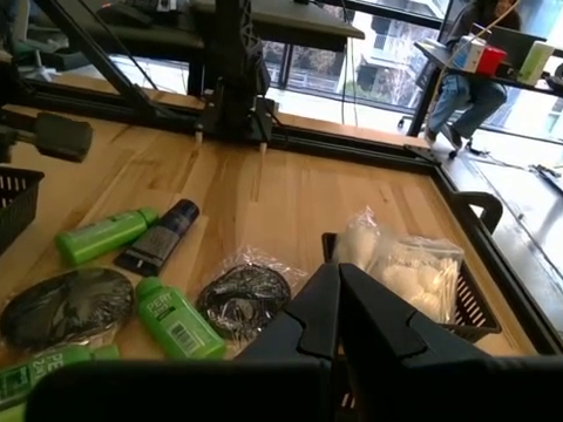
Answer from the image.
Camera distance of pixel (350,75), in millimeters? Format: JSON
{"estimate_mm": 3401}
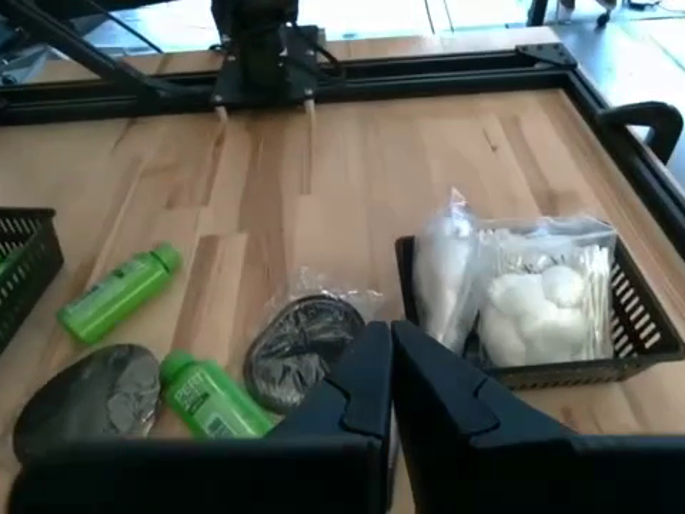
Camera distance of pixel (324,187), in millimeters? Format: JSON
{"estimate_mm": 460}
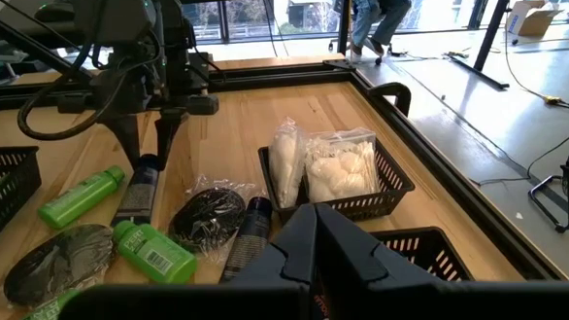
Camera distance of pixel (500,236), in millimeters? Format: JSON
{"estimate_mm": 332}
